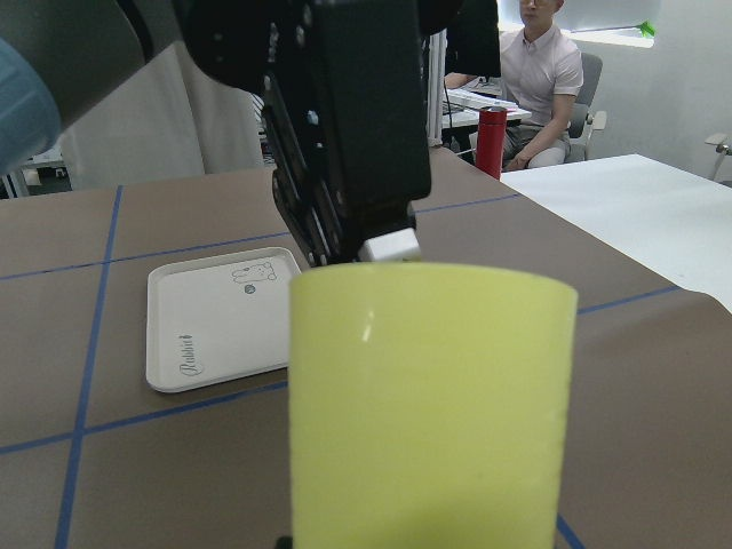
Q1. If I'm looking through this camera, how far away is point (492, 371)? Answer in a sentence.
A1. The z-distance from the camera to point (492, 371) is 10.5 cm.

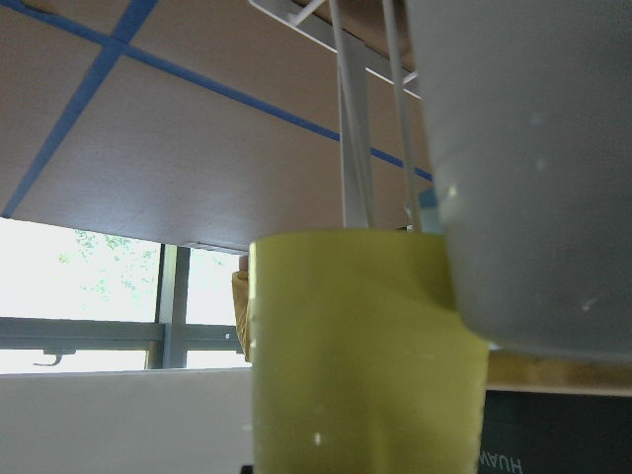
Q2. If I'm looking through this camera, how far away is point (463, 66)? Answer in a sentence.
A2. The z-distance from the camera to point (463, 66) is 7.7 cm.

